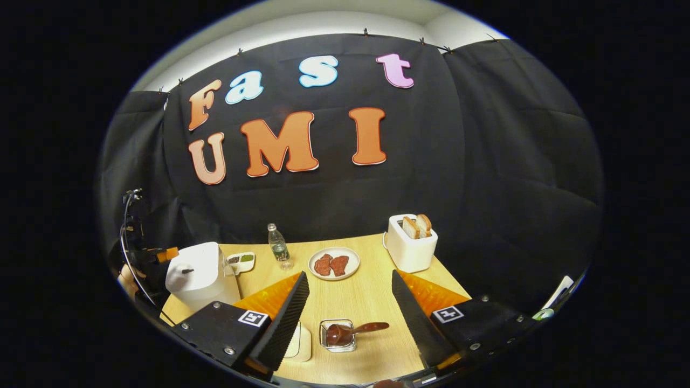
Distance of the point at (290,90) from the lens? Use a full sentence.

The camera is separated from the point at (290,90) by 0.628 m.

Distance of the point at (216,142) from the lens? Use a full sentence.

The camera is separated from the point at (216,142) by 0.667 m.

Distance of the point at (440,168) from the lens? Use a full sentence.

The camera is separated from the point at (440,168) by 0.797 m.

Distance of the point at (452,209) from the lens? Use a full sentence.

The camera is separated from the point at (452,209) by 0.877 m.

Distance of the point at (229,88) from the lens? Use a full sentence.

The camera is separated from the point at (229,88) by 0.577 m.

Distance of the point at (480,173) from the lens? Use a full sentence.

The camera is separated from the point at (480,173) by 0.662 m.

